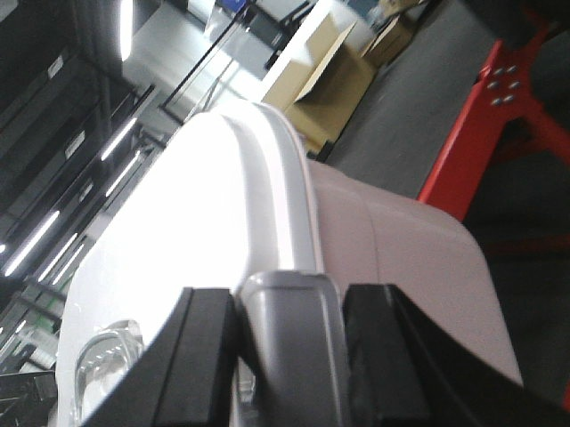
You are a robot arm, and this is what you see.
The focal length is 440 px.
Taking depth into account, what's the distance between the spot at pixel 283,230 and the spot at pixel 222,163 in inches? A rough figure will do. around 2 inches
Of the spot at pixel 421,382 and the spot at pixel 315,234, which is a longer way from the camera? the spot at pixel 315,234
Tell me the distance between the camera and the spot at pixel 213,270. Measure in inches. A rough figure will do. around 6 inches
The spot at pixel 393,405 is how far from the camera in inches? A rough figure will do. around 3 inches
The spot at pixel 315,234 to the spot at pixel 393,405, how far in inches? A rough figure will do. around 4 inches
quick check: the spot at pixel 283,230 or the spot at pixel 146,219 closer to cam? the spot at pixel 283,230
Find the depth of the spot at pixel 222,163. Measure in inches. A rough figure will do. around 7 inches
